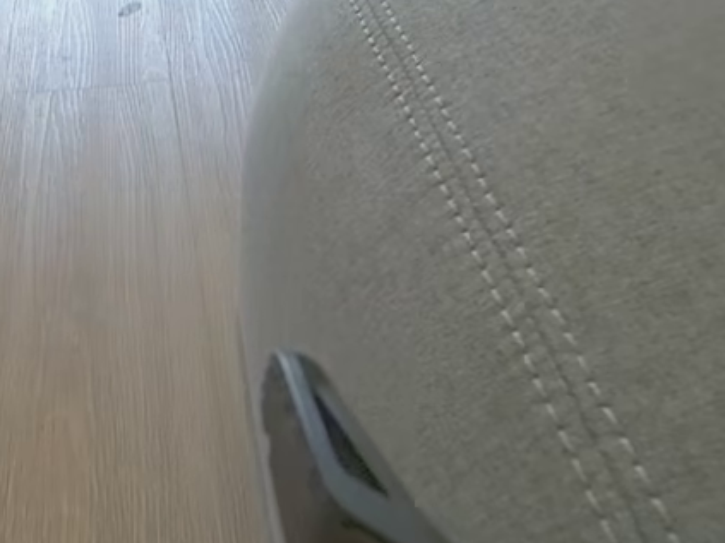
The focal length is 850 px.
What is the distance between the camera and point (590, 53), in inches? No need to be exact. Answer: 10 in.
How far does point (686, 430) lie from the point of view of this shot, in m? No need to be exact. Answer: Somewhere near 0.18 m.
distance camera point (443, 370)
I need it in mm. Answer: Its depth is about 223 mm.
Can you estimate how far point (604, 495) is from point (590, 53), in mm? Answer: Roughly 129 mm in a straight line.
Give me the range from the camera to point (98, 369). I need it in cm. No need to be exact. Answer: The camera is 59 cm from point (98, 369).
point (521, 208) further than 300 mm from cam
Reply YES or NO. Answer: NO
